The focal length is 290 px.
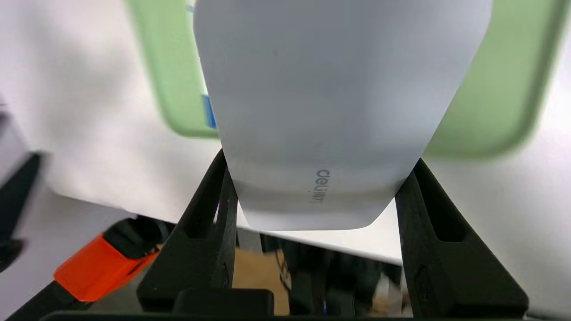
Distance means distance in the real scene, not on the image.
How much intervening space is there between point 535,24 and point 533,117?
0.222 ft

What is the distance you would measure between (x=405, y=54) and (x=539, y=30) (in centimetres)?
21.1

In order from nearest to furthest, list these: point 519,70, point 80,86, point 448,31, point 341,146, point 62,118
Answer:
point 448,31 → point 341,146 → point 519,70 → point 80,86 → point 62,118

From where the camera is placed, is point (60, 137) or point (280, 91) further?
point (60, 137)

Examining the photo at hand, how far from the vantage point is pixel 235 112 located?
80mm

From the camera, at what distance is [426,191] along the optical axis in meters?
0.102

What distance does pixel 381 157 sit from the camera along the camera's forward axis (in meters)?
0.095

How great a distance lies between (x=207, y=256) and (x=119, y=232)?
1.763 feet

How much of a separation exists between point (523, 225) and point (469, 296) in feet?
0.847

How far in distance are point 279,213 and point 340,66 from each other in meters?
0.078

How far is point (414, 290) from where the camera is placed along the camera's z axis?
87 mm

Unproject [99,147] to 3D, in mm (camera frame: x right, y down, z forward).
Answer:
(-319, -26, 487)

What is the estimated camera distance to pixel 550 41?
0.657 feet

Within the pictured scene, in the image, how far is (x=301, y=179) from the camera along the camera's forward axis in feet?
0.351

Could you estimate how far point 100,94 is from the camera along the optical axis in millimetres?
429

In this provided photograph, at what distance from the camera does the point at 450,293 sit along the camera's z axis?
0.068m

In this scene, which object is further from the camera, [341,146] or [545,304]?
[545,304]

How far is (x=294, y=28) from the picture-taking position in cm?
6.2

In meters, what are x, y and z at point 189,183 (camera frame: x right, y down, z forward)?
(-0.146, 0.031, 0.429)

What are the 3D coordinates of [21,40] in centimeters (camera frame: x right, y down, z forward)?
(-42.1, -19.3, 45.4)

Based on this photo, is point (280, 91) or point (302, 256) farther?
point (302, 256)

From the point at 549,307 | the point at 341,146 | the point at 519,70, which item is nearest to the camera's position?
the point at 341,146
